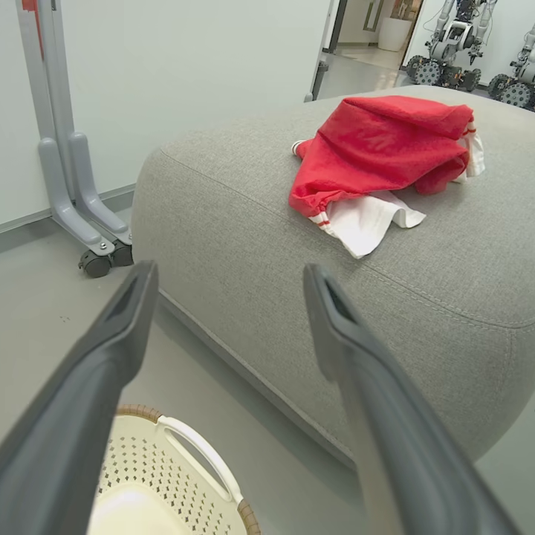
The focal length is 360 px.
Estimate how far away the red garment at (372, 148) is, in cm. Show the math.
Actual size ≈ 17.1 cm
Endpoints: (301, 163), (473, 129)
Size in the image = sqrt((473 - 301)^2 + (163 - 129)^2) = 175 px
Depth = focal length * actual size / size in the image = 360 * 17.1 / 175 = 35.2 cm
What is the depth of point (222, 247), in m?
0.44
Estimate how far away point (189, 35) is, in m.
0.86
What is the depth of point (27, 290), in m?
0.71
